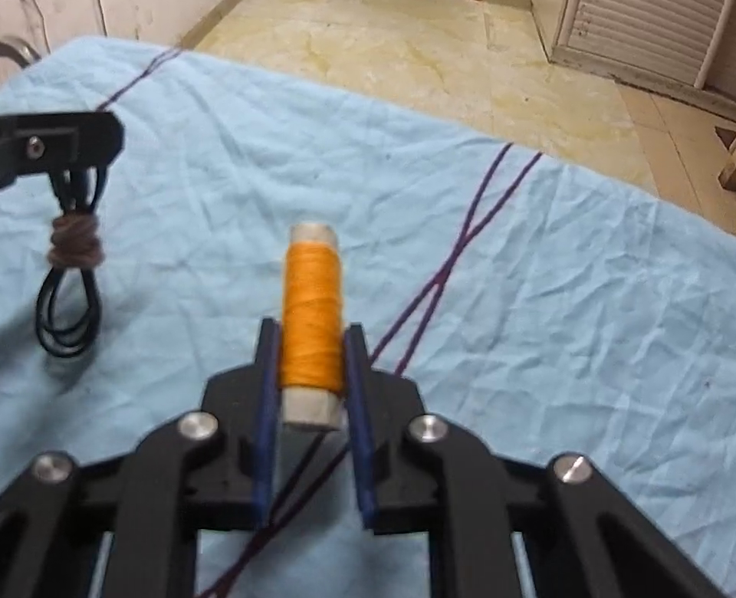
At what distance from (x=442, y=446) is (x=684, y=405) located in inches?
4.95

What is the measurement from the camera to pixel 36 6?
0.775 metres

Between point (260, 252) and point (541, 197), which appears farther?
point (541, 197)

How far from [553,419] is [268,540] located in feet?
0.309

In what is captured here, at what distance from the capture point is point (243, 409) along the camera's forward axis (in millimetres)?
87

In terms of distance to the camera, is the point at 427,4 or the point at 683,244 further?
the point at 427,4

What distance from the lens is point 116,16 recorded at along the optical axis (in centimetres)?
110.7

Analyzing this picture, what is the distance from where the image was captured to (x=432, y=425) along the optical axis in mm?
85

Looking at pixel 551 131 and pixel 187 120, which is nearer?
pixel 187 120

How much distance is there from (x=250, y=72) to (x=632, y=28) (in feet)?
6.431

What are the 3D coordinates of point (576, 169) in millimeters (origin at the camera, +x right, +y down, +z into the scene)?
(102, -58, 205)

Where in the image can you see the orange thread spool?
(313, 323)

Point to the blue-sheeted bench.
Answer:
[567, 296]

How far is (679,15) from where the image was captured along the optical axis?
136.0cm

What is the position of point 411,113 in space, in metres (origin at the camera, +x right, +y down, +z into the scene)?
(0.023, -0.090, 0.220)

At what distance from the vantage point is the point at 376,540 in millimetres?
121

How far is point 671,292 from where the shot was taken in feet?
0.560

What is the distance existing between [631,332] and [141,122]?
244 mm

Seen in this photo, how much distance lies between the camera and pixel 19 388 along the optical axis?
13.0 centimetres
